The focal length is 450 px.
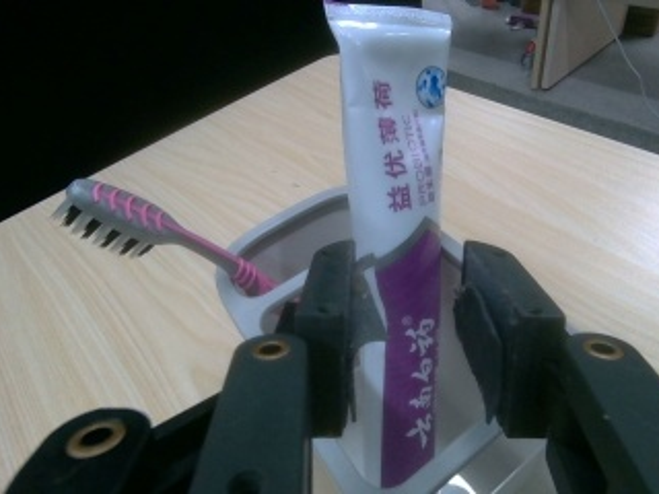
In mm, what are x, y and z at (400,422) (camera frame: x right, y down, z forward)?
(18, 44, 111)

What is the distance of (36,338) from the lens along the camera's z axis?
32.6cm

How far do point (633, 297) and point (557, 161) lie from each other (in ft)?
0.46

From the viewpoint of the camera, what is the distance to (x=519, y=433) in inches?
2.98

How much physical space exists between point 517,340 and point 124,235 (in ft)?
0.38

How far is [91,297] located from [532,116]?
1.320ft

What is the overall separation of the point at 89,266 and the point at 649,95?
182.5 cm

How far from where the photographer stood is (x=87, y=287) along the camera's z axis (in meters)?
0.35

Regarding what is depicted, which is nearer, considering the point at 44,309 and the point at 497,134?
the point at 44,309

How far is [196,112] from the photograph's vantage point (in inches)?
22.31

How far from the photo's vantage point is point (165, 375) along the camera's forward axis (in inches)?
11.14

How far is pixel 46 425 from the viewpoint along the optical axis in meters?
0.28

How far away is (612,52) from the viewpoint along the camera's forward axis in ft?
5.71

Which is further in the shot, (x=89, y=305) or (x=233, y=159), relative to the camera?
(x=233, y=159)

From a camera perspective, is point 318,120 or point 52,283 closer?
point 52,283

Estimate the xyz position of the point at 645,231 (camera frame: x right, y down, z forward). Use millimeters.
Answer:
(215, -10, 285)

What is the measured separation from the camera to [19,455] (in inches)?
10.47

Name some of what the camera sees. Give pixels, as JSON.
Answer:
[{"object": "white-and-purple toothpaste tube", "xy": [396, 175]}]
